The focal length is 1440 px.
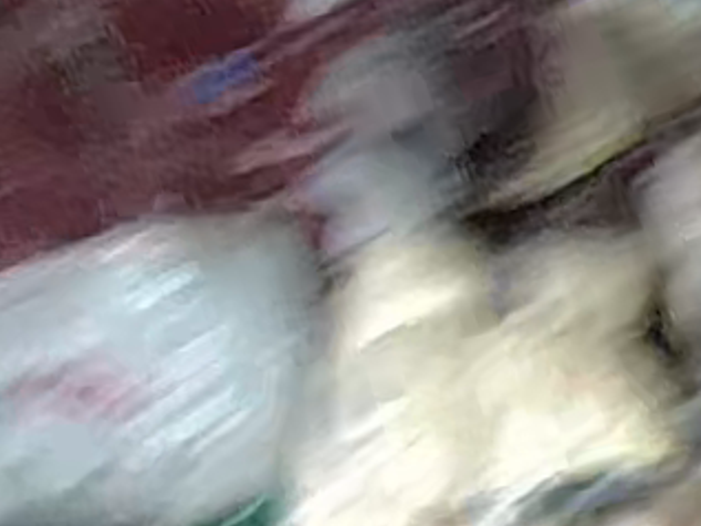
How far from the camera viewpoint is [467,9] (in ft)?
4.26

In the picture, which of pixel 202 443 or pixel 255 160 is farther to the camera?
pixel 255 160

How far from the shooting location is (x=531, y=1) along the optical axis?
1274mm

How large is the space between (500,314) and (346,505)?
201 mm

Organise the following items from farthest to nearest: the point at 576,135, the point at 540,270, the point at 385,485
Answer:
the point at 576,135 > the point at 540,270 > the point at 385,485

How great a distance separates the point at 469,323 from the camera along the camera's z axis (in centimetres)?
111.2

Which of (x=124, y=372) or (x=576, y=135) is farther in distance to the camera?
(x=576, y=135)

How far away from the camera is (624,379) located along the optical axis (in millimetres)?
1074

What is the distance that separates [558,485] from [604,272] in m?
0.24

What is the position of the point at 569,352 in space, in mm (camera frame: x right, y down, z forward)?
(167, 68, 1091)

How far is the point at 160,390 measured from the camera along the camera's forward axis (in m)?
1.20

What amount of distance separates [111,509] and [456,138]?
45.0 centimetres

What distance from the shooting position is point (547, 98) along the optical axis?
132.0 centimetres

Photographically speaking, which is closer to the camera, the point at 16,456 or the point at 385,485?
the point at 385,485

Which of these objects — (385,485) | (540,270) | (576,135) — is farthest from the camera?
(576,135)

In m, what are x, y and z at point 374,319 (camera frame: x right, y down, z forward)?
(0.019, 0.044, 1.127)

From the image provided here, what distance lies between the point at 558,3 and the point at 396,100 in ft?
0.55

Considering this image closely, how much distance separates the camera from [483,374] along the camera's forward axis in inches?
42.47

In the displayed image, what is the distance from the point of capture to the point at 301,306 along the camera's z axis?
1197 millimetres

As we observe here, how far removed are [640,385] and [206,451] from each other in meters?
0.35

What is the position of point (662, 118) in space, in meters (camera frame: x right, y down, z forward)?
(0.285, -0.133, 1.304)

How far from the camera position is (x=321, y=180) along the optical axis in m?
1.31

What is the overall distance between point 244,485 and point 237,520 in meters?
0.03
